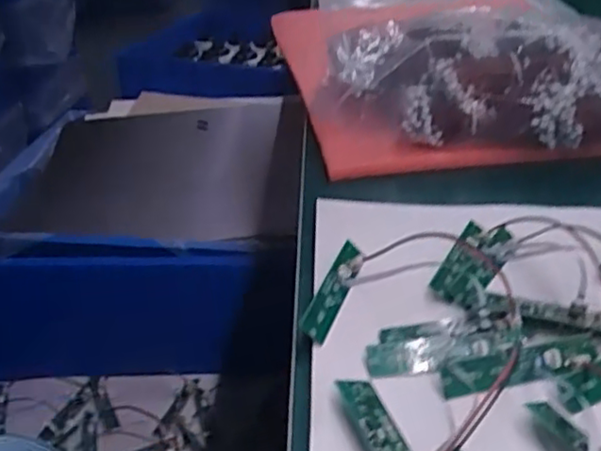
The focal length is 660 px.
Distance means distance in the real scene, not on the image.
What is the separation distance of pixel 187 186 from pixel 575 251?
757 mm

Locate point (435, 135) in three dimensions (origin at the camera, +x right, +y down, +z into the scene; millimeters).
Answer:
(113, -75, 550)

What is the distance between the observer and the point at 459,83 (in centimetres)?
55.1

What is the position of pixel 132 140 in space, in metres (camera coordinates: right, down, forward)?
(-0.283, -0.144, 1.101)

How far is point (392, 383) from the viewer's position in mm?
336

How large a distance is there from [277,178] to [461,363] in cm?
76.2

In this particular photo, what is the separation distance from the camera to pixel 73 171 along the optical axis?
1.05 meters

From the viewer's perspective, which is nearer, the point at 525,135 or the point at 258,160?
the point at 525,135

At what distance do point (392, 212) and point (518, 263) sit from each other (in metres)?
0.10

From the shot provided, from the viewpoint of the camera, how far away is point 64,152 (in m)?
1.07

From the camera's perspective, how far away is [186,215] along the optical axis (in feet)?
3.48

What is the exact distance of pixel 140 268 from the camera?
752 millimetres

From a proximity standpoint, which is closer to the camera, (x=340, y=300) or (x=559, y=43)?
(x=340, y=300)

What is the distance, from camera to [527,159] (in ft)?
1.81

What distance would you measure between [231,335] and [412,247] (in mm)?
412

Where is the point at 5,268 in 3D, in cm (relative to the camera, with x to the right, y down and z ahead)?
(-34.5, 5.0, 76.0)

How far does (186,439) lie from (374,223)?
403 millimetres

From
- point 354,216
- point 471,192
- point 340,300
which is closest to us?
point 340,300

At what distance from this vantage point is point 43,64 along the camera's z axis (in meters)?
2.10

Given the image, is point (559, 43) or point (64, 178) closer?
point (559, 43)

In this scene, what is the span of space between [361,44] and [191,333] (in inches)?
14.62

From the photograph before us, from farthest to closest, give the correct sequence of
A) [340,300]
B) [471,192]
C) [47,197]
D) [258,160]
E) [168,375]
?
[258,160], [47,197], [168,375], [471,192], [340,300]

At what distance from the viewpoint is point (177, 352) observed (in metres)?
0.76
